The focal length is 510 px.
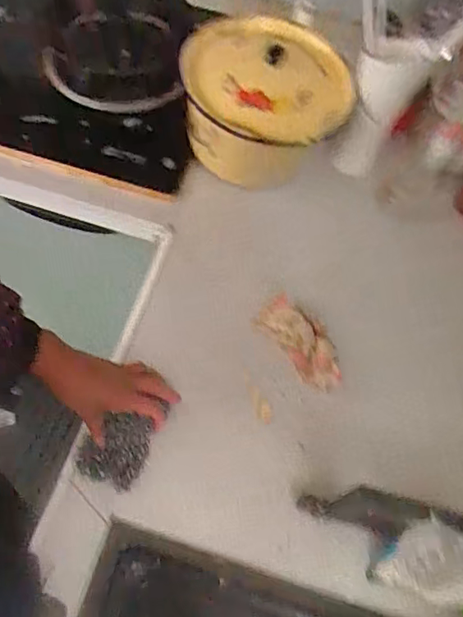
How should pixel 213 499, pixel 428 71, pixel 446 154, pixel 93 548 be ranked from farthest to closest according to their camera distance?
pixel 446 154, pixel 428 71, pixel 213 499, pixel 93 548

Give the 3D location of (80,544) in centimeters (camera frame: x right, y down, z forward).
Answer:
(-16.1, 25.5, 48.6)

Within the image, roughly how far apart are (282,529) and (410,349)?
0.994ft

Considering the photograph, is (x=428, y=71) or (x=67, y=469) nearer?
(x=67, y=469)

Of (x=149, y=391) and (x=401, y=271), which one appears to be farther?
(x=401, y=271)

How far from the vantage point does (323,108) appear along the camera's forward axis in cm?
70.5

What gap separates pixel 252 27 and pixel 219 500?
1.977 feet

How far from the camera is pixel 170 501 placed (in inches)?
20.96

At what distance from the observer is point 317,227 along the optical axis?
2.526 ft

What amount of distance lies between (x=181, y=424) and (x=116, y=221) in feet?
1.068

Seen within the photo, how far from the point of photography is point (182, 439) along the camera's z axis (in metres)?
0.571

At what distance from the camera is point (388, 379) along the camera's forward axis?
691 millimetres

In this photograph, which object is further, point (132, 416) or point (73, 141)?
point (73, 141)

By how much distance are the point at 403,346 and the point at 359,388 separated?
0.277ft

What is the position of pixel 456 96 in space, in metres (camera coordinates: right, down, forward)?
(0.258, -0.237, 0.725)

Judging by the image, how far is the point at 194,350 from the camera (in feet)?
2.034

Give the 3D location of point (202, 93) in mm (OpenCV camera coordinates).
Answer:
(-46, -255, 706)

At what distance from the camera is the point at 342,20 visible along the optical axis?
967mm

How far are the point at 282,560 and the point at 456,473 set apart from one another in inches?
10.30

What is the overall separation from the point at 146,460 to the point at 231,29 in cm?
56.6

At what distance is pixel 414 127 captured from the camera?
0.765 meters

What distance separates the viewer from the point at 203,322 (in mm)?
629

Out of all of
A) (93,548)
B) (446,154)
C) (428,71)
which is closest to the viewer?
(93,548)
